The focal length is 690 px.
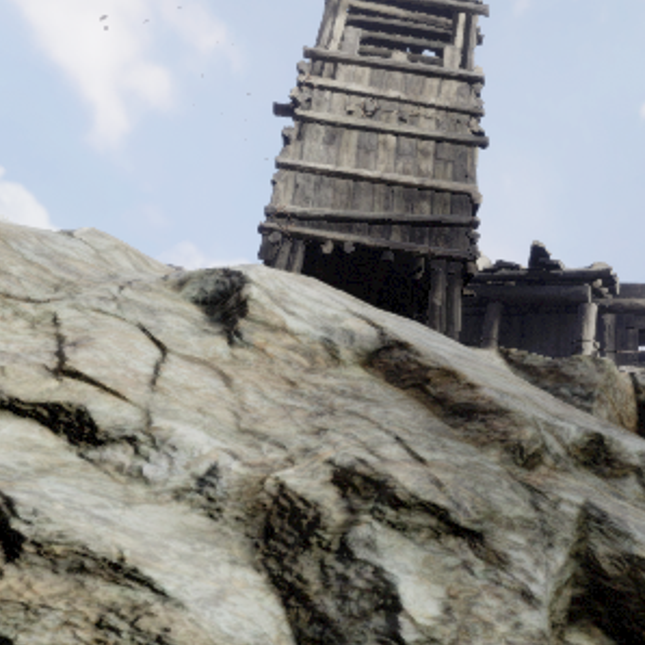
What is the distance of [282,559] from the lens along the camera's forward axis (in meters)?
2.82

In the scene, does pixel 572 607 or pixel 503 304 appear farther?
pixel 503 304

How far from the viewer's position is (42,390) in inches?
123

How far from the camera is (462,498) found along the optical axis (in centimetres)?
305

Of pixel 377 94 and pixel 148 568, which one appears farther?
pixel 377 94

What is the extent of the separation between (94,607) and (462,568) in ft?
4.83

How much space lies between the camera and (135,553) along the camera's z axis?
2.47 metres

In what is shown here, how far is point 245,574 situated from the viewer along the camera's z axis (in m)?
2.74

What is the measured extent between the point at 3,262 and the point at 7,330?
1.98ft

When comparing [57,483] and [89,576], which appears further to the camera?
[57,483]

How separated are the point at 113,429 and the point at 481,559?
169cm

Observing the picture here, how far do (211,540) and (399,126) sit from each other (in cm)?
1125

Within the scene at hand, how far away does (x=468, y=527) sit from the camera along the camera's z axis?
2.96 m

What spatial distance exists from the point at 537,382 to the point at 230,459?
4.05m

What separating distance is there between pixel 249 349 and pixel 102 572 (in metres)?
1.79

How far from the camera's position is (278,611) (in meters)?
2.68

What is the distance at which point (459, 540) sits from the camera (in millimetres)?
2906

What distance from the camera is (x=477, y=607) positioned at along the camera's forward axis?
2789 mm

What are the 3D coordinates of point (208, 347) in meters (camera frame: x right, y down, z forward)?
(-0.65, 0.15, 3.89)

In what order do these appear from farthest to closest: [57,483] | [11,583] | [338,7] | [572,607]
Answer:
[338,7] > [572,607] > [57,483] > [11,583]

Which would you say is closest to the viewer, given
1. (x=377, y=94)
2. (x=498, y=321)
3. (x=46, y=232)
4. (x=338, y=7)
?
(x=46, y=232)

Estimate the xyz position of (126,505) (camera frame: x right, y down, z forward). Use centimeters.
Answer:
(-80, 75, 276)

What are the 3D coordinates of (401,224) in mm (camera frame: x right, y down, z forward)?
(1370, -1718, 12412)
